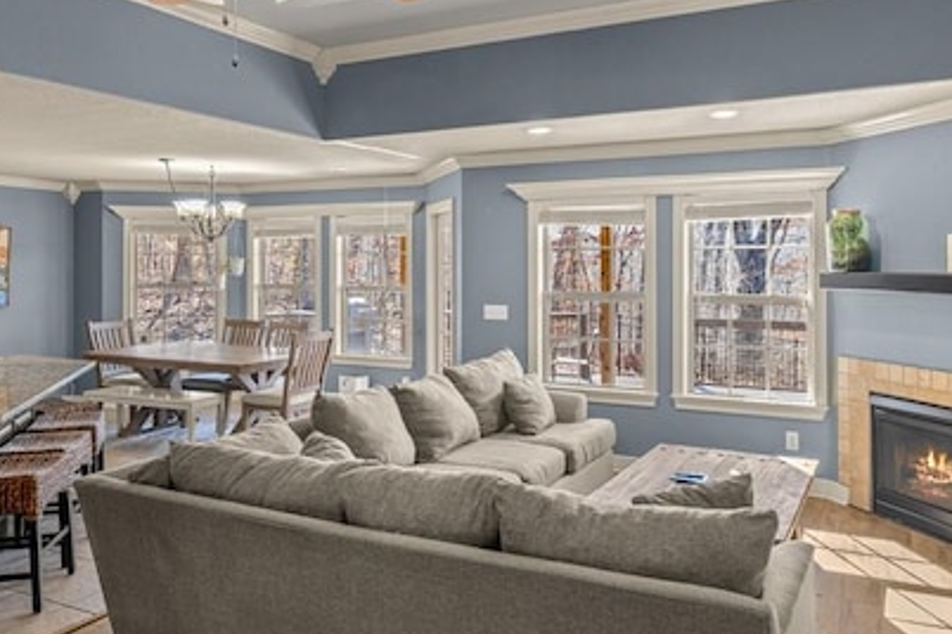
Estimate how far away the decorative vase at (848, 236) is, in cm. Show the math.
Edges: (848, 208), (848, 272)
Real span ~ 38.3 cm
Apparent span = 272 - 208 = 64 px
Focal length ~ 770 px
Depth = focal length * real span / apparent span = 770 * 38.3 / 64 = 460.8 cm
